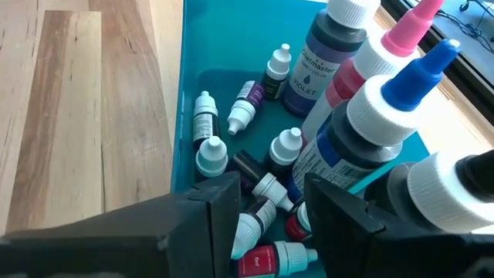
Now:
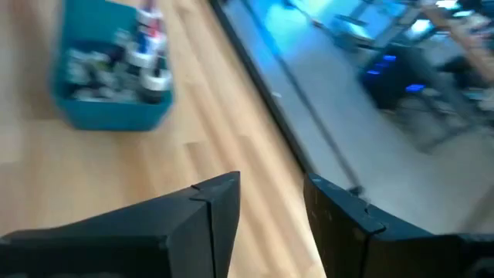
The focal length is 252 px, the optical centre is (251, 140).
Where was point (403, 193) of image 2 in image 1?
out of view
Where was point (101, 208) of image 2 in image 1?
out of view
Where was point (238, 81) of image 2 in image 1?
[464, 117]
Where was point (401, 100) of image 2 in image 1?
out of view
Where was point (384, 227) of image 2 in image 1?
on the gripper
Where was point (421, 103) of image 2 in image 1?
out of view
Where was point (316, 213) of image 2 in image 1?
on the gripper
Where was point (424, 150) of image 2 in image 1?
out of view
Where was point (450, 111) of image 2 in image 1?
out of view
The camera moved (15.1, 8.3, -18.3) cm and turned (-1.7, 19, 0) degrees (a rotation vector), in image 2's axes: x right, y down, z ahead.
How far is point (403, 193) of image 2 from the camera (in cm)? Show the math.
Same point in image 1: out of view, so can't triangulate
Depth by eye ≈ 198.9 cm
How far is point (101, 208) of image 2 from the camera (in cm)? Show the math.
Same point in image 1: out of view, so can't triangulate
Depth by eye ≈ 27.6 cm
